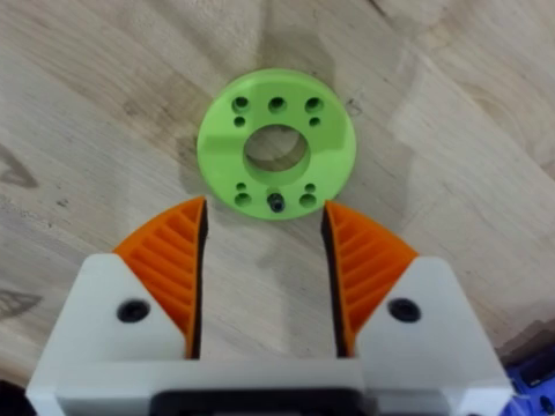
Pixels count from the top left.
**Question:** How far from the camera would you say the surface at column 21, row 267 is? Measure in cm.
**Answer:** Roughly 29.3 centimetres.

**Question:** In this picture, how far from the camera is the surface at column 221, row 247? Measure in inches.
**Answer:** Roughly 11.4 inches.

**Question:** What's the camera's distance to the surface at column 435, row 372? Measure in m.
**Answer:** Roughly 0.102 metres.

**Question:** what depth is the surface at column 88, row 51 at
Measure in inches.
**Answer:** Roughly 8.6 inches.

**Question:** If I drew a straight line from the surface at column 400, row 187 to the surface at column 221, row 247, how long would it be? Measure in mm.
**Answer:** Roughly 124 millimetres.

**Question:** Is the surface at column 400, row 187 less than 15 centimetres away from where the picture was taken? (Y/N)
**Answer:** N.

